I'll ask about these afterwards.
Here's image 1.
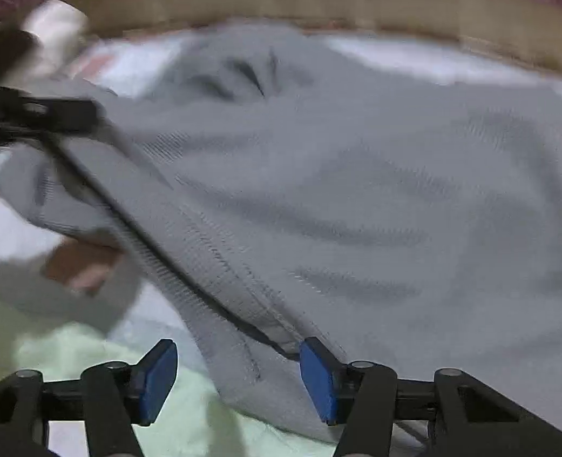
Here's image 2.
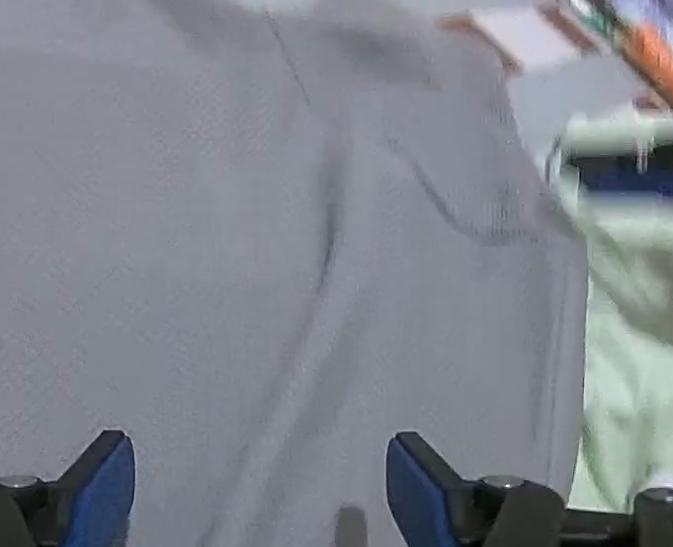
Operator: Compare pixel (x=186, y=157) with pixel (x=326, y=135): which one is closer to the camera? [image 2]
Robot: pixel (x=186, y=157)
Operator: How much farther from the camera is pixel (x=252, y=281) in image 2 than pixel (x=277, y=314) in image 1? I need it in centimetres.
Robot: 8.8
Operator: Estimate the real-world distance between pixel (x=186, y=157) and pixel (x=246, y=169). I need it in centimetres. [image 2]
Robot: 2.6
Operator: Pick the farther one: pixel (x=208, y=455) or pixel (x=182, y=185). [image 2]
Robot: pixel (x=182, y=185)
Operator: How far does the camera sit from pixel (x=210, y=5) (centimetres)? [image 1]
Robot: 46.7
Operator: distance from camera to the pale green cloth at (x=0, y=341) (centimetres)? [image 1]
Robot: 23.4
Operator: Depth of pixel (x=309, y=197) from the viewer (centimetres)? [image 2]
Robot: 31.0
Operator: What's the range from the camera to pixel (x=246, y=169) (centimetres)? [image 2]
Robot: 30.4
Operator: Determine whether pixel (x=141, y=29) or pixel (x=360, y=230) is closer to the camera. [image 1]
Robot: pixel (x=360, y=230)
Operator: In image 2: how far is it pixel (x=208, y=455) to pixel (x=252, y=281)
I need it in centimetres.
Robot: 7.3
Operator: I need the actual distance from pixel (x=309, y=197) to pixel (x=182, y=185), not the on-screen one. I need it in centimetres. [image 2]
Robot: 5.5
